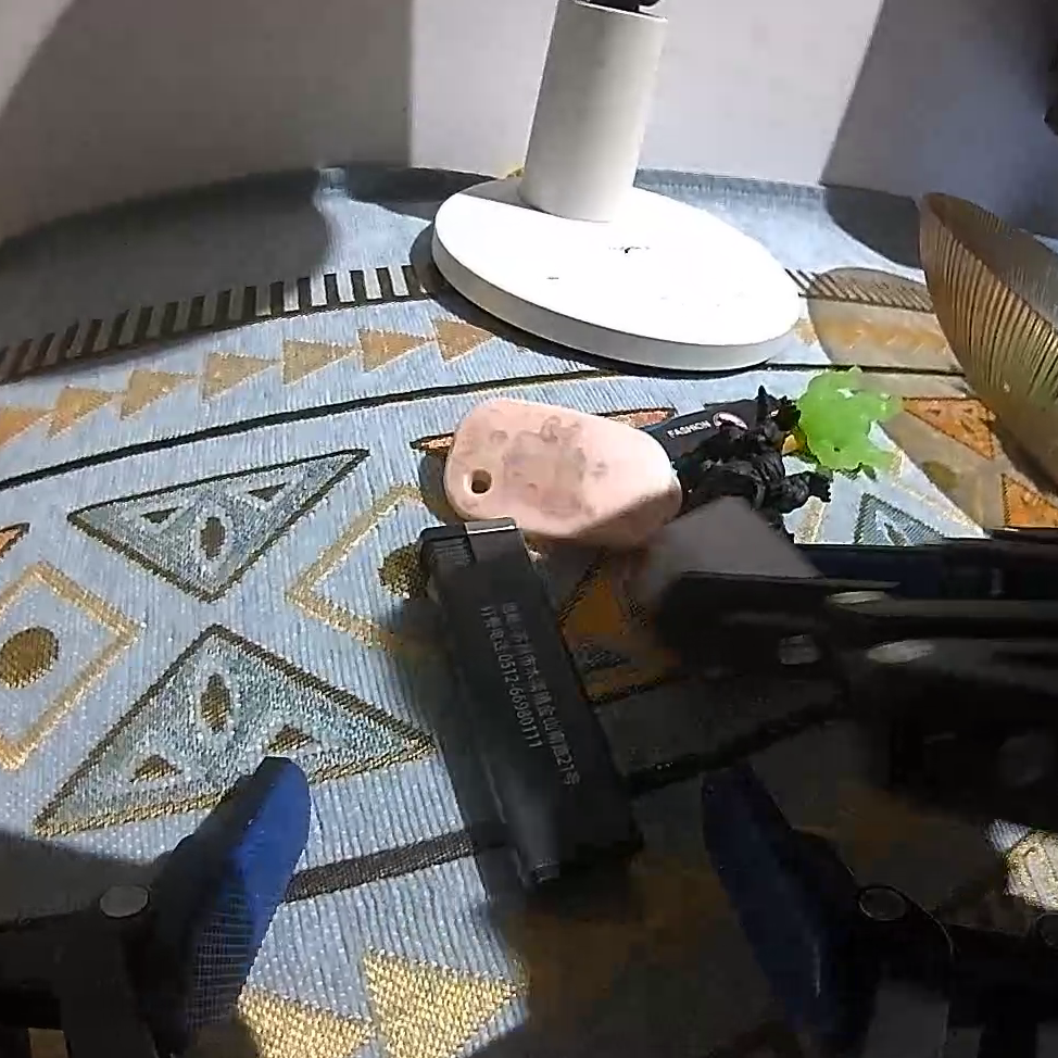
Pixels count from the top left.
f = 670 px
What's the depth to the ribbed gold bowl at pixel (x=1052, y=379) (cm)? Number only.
17.1
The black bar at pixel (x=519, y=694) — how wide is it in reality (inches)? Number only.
0.9
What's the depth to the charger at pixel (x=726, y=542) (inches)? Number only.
5.4
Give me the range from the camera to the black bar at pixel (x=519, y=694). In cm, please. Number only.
12.7
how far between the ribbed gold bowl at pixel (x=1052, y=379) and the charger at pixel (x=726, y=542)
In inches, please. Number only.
6.7
